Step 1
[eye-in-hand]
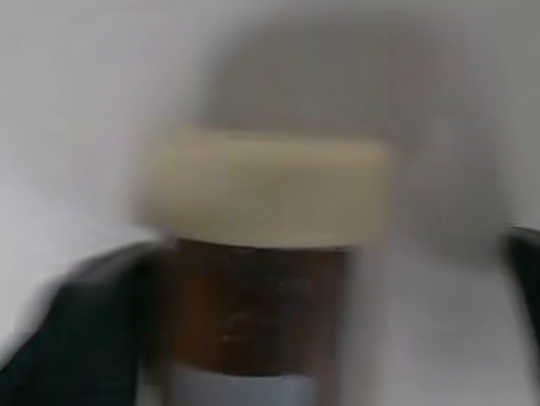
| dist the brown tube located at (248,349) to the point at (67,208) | 40 mm. |
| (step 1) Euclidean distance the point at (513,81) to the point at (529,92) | 3 mm. |
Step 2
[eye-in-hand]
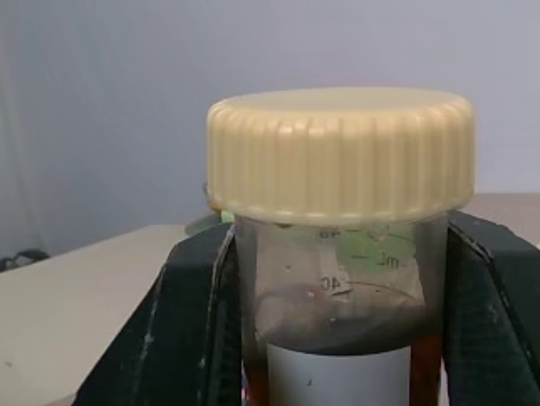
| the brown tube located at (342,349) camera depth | 79 mm. |
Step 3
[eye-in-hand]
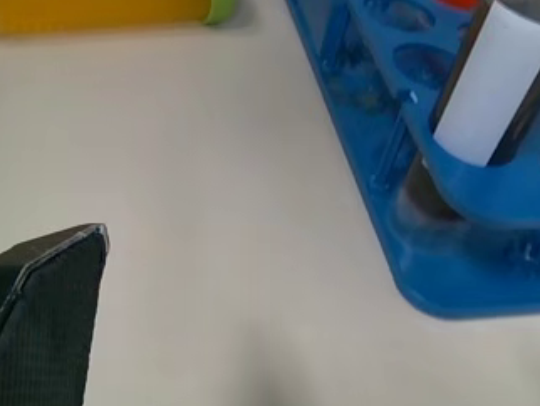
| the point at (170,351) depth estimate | 173 mm. |
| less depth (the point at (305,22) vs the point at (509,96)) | The point at (509,96). |
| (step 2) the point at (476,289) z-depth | 78 mm. |
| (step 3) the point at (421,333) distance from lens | 194 mm. |
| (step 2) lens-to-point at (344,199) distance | 71 mm. |
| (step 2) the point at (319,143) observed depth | 70 mm. |
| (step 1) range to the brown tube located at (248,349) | 86 mm. |
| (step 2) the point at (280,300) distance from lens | 81 mm. |
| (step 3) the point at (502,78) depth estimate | 168 mm. |
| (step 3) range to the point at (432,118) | 192 mm. |
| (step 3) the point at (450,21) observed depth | 245 mm. |
